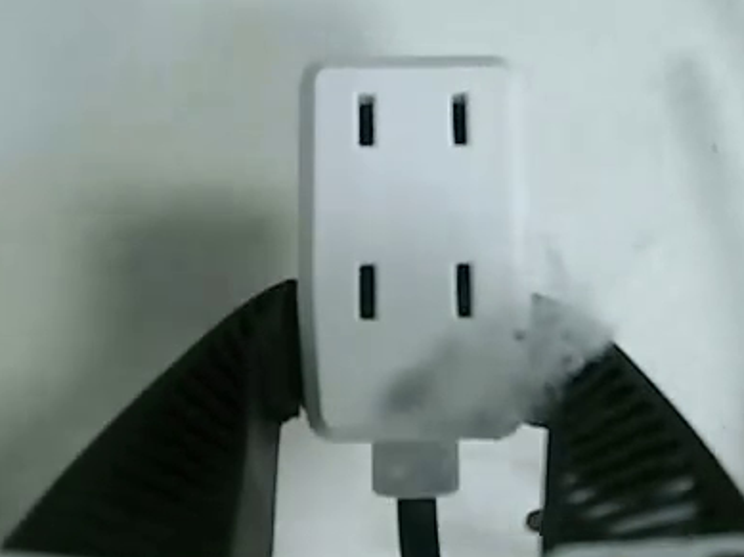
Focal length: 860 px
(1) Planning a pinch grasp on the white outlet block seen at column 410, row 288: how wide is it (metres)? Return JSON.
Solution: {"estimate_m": 0.03}
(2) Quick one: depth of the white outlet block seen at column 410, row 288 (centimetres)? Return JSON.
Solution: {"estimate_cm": 11}
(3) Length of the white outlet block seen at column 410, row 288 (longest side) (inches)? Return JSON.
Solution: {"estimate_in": 2}
